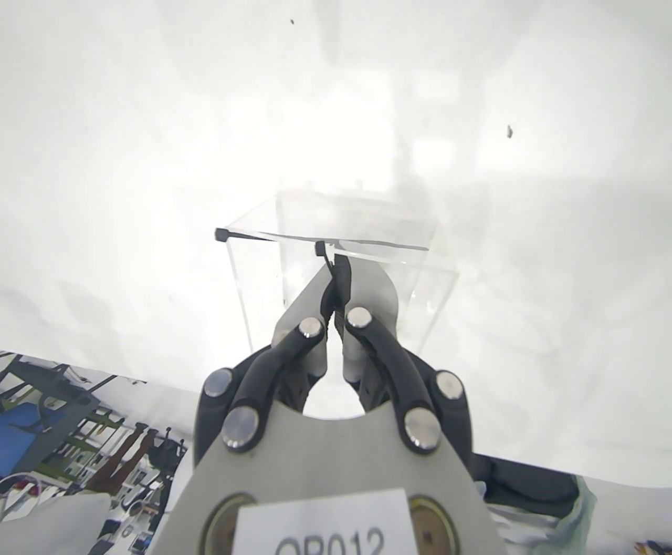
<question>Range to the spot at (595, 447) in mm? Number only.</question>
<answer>188</answer>
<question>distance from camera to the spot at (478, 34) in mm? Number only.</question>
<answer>78</answer>
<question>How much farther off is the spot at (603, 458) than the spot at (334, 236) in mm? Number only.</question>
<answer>59</answer>
